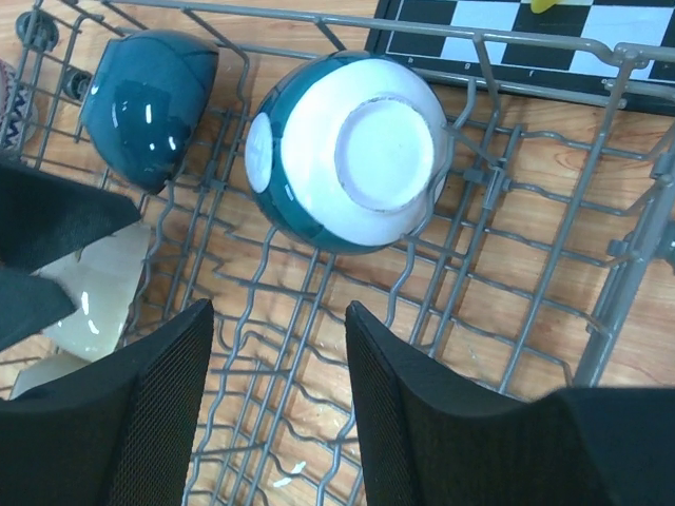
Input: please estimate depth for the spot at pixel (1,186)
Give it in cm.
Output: 20.0 cm
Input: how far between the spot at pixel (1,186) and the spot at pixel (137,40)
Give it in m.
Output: 0.138 m
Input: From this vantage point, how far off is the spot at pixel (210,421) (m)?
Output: 0.356 m
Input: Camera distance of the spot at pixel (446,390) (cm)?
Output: 7.8 cm
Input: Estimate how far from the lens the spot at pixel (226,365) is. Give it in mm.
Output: 354 mm
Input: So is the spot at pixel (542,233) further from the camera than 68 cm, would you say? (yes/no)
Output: no
